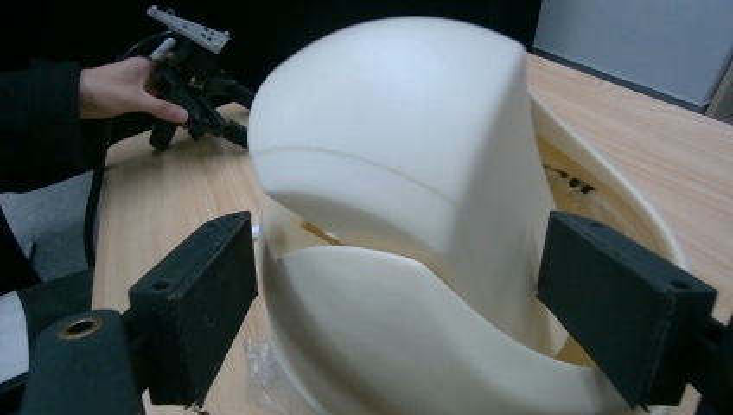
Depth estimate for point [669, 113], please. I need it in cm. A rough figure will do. 39 cm
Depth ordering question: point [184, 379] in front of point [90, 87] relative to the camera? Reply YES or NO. YES
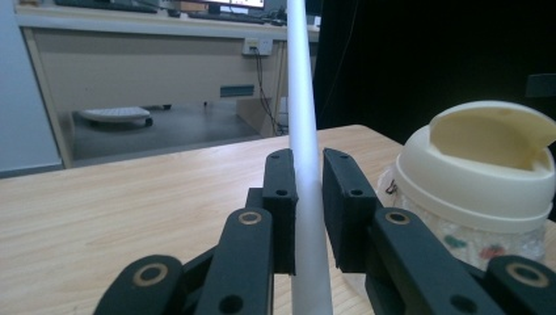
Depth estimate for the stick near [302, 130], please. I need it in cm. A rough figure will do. 11 cm
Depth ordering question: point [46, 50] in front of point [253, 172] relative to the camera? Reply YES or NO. NO
